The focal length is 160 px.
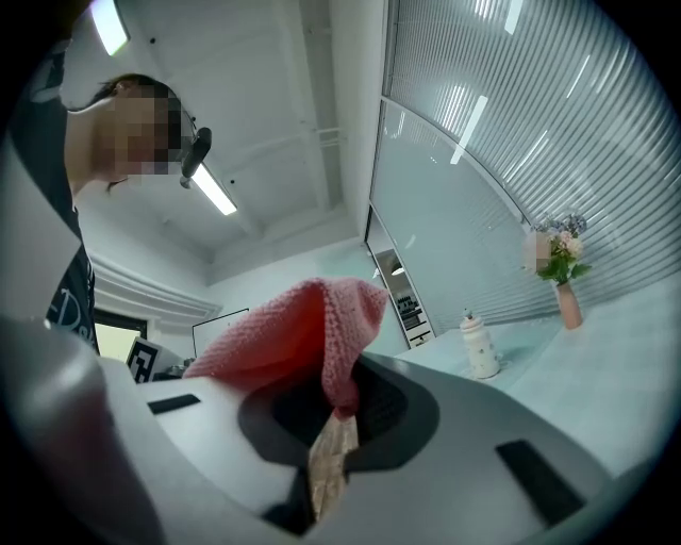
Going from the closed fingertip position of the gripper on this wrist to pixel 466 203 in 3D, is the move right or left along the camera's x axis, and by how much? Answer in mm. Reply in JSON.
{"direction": "right", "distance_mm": 606}

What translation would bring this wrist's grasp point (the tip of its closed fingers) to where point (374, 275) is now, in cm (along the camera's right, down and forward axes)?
(47.8, 2.9, 228.6)

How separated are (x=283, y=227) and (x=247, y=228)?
0.66 meters

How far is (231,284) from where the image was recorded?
2.55 meters

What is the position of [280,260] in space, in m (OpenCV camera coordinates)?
(-1.060, -0.161, 2.623)

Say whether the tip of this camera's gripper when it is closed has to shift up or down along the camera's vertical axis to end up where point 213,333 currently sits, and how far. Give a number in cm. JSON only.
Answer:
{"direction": "down", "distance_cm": 89.3}

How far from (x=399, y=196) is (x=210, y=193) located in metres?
1.97

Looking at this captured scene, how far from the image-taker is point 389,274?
169.81 inches

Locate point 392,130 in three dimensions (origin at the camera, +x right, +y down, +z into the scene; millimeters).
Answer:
(352, -995, 907)

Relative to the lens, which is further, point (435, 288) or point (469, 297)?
point (435, 288)

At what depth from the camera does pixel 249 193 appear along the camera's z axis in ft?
7.26

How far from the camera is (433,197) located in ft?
2.76

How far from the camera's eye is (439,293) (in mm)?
1077

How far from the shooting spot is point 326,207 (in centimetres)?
285.8

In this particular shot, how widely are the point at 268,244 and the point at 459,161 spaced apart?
2.91 meters

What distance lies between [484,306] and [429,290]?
51.6 cm

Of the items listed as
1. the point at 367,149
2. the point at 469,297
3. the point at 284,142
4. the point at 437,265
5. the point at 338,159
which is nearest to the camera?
the point at 469,297

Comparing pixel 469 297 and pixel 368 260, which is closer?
pixel 469 297

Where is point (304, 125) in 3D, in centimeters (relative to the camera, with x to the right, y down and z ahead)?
(-47.1, -179.9, 156.9)

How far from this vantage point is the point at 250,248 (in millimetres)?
2773

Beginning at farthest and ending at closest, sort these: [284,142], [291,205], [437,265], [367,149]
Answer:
1. [291,205]
2. [284,142]
3. [367,149]
4. [437,265]

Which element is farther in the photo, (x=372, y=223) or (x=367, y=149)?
(x=372, y=223)

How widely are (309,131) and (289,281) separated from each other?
2.09 metres

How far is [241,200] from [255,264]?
3.645 ft

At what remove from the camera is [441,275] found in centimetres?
101.3

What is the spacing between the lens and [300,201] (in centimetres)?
276.9

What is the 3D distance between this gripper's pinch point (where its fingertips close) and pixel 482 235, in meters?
0.85
